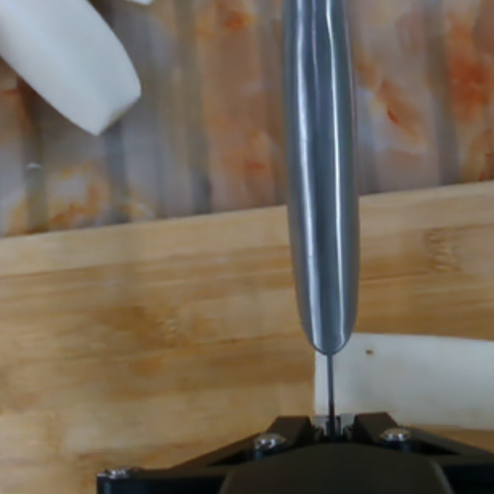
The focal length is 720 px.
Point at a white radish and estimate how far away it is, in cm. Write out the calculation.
Position in the image: (456, 383)
Opposite edges: (462, 426), (468, 340)
Size in pixels = √((468 - 462)² + (426 - 340)²) = 86 px
Actual size ≈ 3.6 cm
Distance = focal length × actual size / size in pixels = 720 × 3.6 / 86 = 30.1 cm
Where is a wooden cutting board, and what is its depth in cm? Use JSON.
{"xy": [116, 351], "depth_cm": 33.2}
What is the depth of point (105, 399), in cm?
33.0
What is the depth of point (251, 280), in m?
0.331
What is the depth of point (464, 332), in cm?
32.3
